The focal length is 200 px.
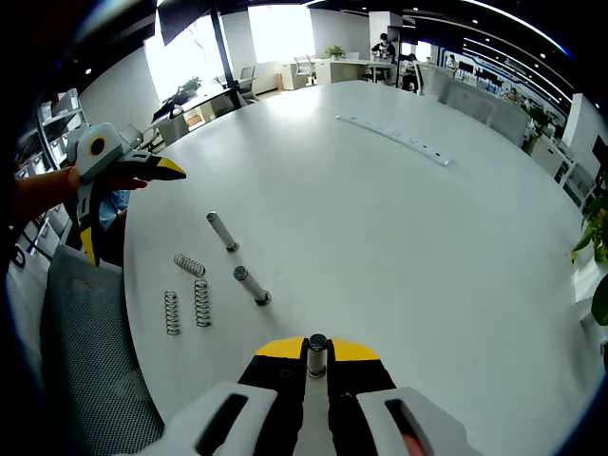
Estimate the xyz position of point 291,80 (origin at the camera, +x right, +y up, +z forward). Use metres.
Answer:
(-0.453, 3.451, 3.218)

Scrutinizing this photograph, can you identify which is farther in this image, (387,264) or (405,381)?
(387,264)

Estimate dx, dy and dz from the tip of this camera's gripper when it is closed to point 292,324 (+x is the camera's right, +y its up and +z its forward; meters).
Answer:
(-0.023, -0.013, 0.051)

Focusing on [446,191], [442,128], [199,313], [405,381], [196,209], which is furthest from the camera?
[442,128]

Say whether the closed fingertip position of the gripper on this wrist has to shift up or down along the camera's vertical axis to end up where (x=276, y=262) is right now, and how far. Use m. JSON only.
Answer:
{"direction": "up", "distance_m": 0.041}

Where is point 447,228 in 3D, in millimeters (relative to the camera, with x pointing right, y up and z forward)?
(177, 20, 221)

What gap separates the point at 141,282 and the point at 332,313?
0.273 m

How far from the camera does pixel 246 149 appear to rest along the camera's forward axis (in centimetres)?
38.1

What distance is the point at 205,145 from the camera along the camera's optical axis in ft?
1.440

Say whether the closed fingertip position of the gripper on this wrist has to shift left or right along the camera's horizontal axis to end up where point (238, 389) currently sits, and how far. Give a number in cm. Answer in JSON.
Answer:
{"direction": "left", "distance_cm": 3.0}

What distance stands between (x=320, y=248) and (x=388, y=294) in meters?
0.088

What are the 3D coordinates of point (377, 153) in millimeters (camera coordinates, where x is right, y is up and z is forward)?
(118, 164, 328)

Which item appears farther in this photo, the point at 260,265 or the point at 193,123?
the point at 193,123

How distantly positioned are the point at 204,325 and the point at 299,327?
0.331ft

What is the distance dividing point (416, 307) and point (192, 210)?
1.115 feet

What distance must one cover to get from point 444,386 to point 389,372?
6.1 cm

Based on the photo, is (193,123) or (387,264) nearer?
(387,264)

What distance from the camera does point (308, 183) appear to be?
0.288 meters

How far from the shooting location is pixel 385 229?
229mm

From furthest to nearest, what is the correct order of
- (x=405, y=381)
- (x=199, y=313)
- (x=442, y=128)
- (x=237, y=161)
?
(x=442, y=128) → (x=237, y=161) → (x=199, y=313) → (x=405, y=381)

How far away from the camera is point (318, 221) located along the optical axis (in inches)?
9.61

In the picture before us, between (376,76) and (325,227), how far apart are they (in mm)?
4284

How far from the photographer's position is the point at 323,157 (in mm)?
329

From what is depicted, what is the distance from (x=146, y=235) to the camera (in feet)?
0.884

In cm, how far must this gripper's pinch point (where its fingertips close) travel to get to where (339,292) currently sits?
7.0

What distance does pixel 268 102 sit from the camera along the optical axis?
2.033ft

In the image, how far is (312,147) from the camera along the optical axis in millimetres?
354
